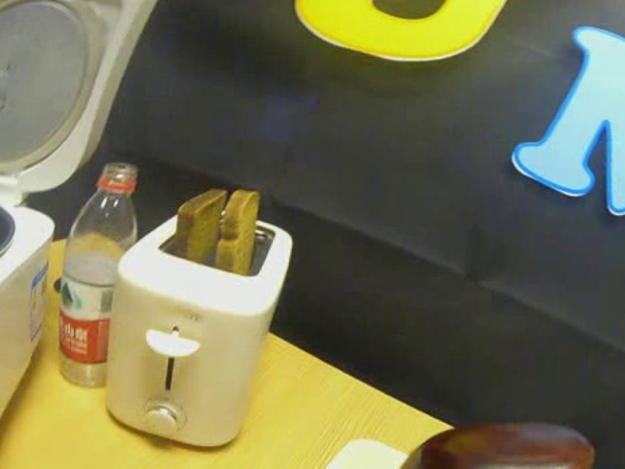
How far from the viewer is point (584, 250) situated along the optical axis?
479 mm

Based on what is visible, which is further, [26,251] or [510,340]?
[510,340]

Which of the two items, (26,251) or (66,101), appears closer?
(26,251)

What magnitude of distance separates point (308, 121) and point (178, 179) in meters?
0.214

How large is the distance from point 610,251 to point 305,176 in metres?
0.417

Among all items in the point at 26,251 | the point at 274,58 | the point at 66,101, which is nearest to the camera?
the point at 26,251

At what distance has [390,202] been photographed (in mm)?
549

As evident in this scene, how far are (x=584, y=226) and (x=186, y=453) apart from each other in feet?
1.759

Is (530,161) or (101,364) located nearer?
(101,364)

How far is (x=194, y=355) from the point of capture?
280mm

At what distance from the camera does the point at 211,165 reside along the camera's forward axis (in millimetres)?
611

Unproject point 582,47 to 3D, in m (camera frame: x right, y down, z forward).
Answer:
(0.335, -0.319, 0.457)

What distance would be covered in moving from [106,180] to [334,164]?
0.318 m

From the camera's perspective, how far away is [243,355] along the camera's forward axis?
0.975 feet

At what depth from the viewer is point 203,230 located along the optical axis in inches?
13.58

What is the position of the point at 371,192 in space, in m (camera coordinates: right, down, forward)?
(0.074, -0.062, 0.555)

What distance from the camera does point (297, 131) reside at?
0.573 metres

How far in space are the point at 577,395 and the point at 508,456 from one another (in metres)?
0.584

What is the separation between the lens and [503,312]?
1.695 ft

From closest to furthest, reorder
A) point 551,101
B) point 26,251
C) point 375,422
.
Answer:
point 26,251
point 375,422
point 551,101

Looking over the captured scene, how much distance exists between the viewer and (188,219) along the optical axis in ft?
1.105

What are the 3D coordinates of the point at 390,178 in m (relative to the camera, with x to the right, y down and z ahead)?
(0.096, -0.084, 0.547)

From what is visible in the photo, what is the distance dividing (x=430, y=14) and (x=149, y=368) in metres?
0.564
